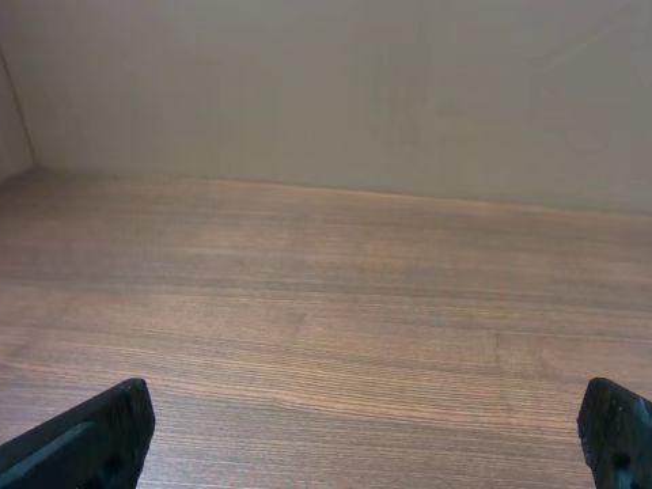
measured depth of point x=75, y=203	24 in
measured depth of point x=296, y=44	22 in
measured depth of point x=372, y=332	15 in
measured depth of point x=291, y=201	24 in
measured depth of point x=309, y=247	20 in
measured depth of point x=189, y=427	12 in
